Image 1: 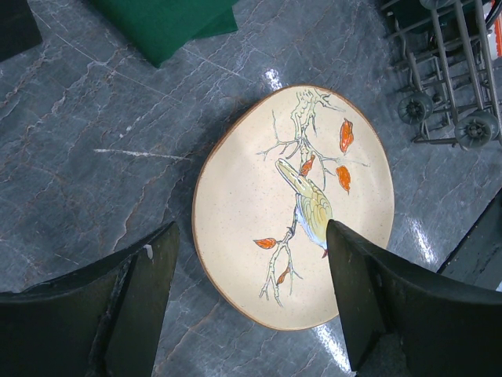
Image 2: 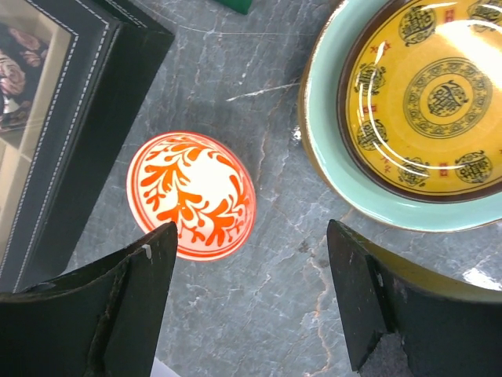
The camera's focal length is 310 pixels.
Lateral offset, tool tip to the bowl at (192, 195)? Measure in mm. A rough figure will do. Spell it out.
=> left by sixty millimetres
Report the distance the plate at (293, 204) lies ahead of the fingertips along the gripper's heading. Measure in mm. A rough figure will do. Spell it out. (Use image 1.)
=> eighty millimetres
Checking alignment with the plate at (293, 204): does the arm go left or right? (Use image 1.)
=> right
